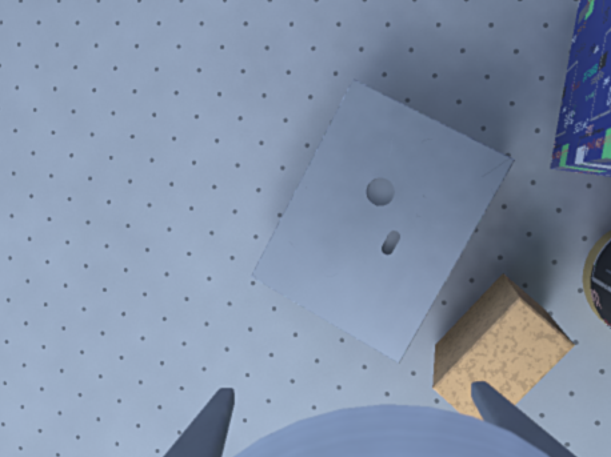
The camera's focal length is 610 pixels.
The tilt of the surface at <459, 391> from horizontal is 0 degrees.
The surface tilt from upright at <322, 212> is 90 degrees.
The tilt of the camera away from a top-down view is 13 degrees.
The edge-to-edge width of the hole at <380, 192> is 0.01 m.
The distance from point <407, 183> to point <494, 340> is 0.07 m.
